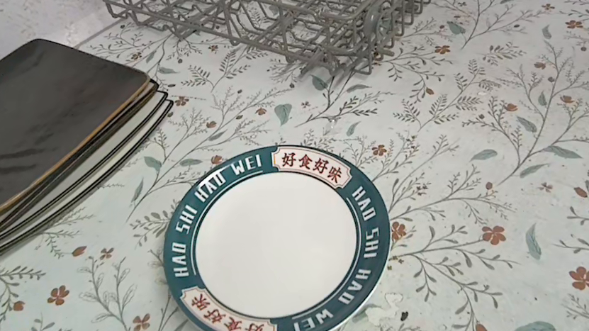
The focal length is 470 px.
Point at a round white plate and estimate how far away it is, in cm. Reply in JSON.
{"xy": [278, 232], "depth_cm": 40.3}
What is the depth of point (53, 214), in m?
0.425
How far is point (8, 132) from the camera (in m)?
0.467
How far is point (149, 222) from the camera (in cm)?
42.9
